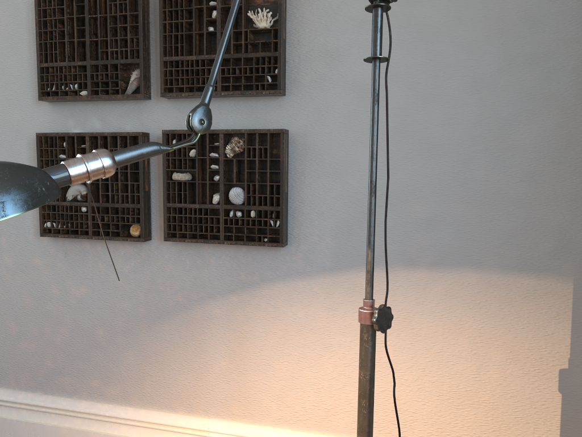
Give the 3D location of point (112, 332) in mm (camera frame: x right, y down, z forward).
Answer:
(-718, 472, 2031)

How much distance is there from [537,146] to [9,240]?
2.07 metres

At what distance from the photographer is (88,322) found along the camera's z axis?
2.06 metres

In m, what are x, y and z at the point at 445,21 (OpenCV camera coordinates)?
(0.51, -0.64, 1.67)

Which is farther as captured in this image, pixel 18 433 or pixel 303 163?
pixel 18 433

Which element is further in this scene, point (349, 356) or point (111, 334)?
point (111, 334)

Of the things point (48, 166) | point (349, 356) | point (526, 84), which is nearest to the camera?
point (526, 84)

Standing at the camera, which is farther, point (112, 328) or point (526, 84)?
point (112, 328)

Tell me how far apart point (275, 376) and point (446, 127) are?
1076 millimetres

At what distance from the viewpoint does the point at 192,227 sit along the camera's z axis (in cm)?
190

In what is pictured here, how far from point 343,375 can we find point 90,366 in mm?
1045

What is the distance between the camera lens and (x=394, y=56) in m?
1.71

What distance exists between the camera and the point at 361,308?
38.7 inches

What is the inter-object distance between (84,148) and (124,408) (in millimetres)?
1046

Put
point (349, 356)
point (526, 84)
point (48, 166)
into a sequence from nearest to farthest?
point (526, 84), point (349, 356), point (48, 166)

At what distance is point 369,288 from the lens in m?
0.98

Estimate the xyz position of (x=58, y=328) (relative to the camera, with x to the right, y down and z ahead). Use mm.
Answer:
(-964, 470, 2093)

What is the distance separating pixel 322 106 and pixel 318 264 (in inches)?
22.2

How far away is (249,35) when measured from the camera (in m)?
1.78

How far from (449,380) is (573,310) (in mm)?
460

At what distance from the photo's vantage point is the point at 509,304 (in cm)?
166

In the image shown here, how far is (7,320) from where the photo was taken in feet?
7.07

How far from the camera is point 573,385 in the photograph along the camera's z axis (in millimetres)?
1620
